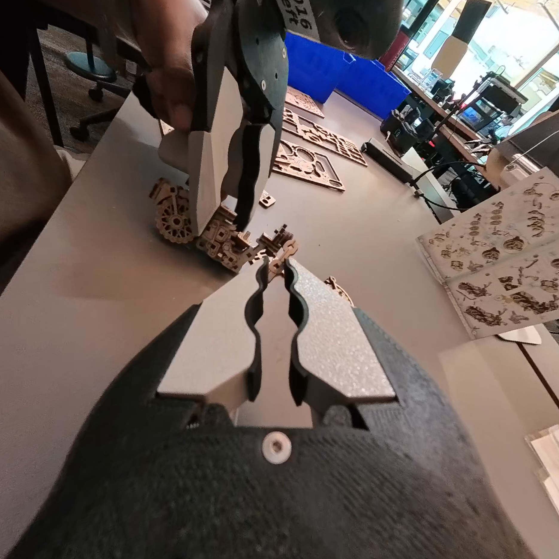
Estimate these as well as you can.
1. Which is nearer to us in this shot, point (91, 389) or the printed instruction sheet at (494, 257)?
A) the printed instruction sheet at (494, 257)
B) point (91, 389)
B
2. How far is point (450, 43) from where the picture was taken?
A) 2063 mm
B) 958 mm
A
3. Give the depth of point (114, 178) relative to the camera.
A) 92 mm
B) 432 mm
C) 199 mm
C
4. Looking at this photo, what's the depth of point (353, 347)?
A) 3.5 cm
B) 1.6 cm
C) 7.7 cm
C
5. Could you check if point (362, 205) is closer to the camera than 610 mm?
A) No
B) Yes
B
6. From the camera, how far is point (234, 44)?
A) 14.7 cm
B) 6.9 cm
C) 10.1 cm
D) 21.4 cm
A
